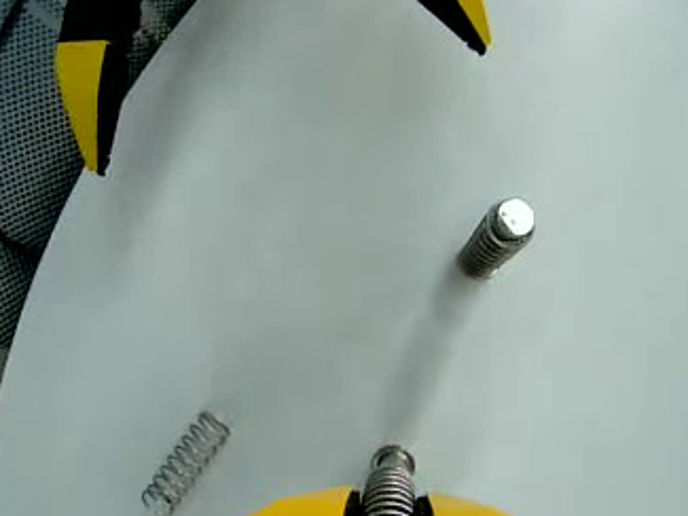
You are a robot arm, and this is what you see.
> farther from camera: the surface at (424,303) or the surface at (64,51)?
The surface at (424,303).
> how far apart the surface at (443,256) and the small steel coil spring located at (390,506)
About 107 mm.
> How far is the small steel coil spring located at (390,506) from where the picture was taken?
About 99 mm.
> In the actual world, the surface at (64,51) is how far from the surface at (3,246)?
About 152 mm.
